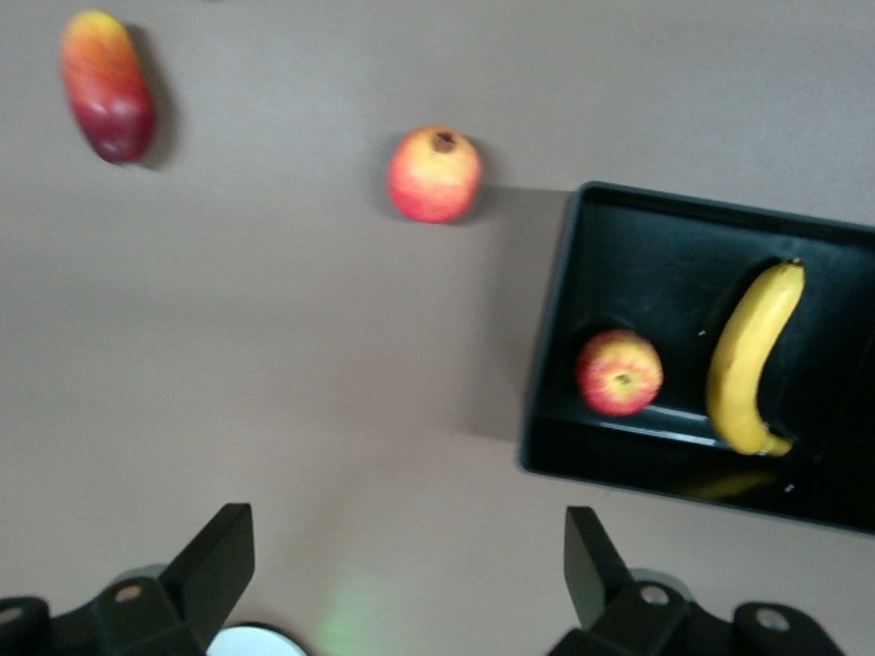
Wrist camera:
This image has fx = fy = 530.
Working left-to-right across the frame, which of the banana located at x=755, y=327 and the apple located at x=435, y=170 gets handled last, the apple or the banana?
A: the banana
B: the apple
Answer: A
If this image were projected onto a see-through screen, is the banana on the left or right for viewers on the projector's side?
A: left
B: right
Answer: B
